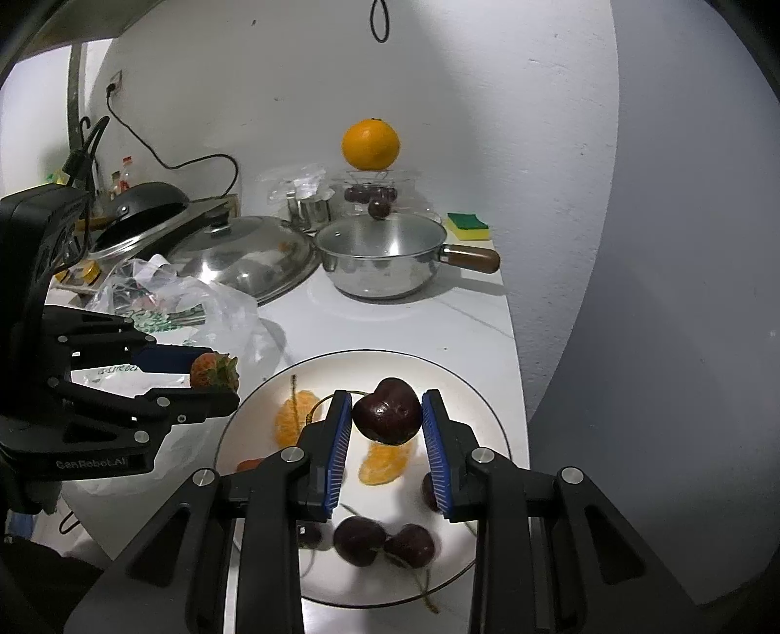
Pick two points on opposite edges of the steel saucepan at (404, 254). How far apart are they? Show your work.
True size ≈ 18.7 cm
Edge pixels: (323, 261), (480, 248)
Size in pixels = √((480 - 323)² + (261 - 248)²) = 158 px
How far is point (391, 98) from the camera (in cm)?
47.5
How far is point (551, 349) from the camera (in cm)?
71.8
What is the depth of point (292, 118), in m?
0.531
